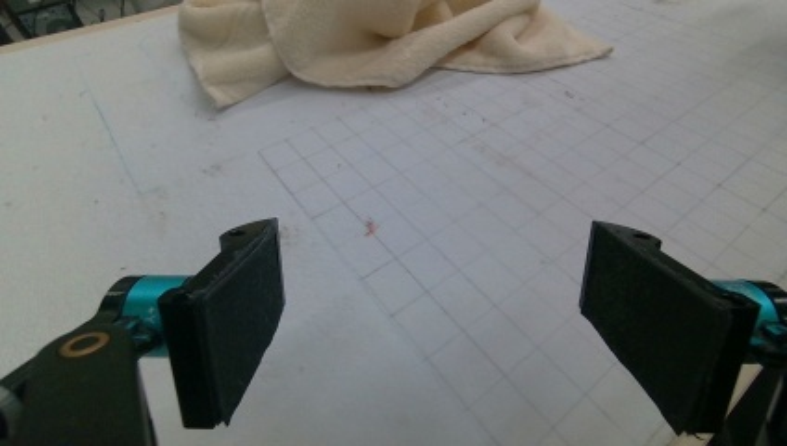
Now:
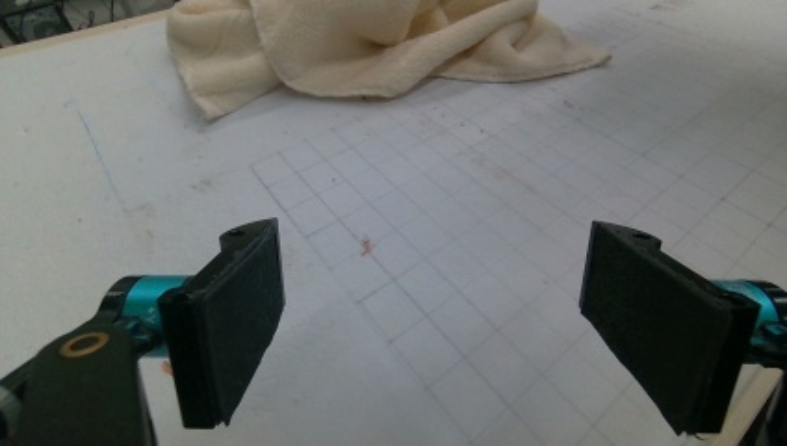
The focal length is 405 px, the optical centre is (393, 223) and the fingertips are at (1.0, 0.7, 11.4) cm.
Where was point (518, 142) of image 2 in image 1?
[519, 131]
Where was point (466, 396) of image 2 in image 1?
[465, 366]
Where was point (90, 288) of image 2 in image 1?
[106, 264]
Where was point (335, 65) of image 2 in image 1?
[341, 57]
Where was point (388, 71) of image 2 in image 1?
[393, 62]
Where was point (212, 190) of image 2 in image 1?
[222, 174]
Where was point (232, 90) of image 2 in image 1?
[242, 80]
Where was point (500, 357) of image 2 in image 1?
[498, 331]
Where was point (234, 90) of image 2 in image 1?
[244, 80]
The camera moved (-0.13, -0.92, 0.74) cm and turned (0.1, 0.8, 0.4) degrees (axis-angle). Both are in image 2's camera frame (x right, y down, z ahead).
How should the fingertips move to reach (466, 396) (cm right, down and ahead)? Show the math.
In image 1: (465, 366)
Lens distortion: small
Corrected for the turn = (465, 366) rotated by (-0.1, -0.8, -0.4) degrees = (460, 366)
Parallax in y = 366 - 396 = -30 px
Pixels from centre = 366 - 223 = 143 px
Depth = (focal length * move down - pixels from centre * move ahead) / parallax = (405 * (-0.92) - 143 * 0.74) / (-30) = (-372.6 - 105.82) / (-30) = -478.42 / (-30) = 15.9 cm
Right of the camera = (x - centre x) * depth / focal length = (466 - 393) * 15.9 / 405 = 2.9 cm
Down from the camera = (y - centre y) * depth / focal length = (396 - 223) * 15.9 / 405 = 6.8 cm
From the fingertips = (right, down, depth) - fingertips = (2.9, 6.8, 15.9) - (1.0, 0.7, 11.4) = (1.9, 6.1, 4.5) cm
Would the fingertips close on that exact spot? no
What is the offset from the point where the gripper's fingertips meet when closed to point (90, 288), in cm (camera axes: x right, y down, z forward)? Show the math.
In image 1: (106, 264)
Lens distortion: small
Corrected for the turn = (106, 264) rotated by (-0.1, -0.8, -0.4) degrees = (98, 267)
Parallax in y = 267 - 288 = -21 px
Pixels from centre = 267 - 223 = 44 px
Depth = (focal length * move down - pixels from centre * move ahead) / parallax = (405 * (-0.92) - 44 * 0.74) / (-21) = (-372.6 - 32.56) / (-21) = -405.16 / (-21) = 19.3 cm
Right of the camera ≈ -14.7 cm
Down from the camera ≈ 3.2 cm
From the fingertips = (right, down, depth) - fingertips = (-14.7, 3.2, 19.3) - (1.0, 0.7, 11.4) = (-15.7, 2.5, 7.9) cm
Would the fingertips close on that exact spot? no
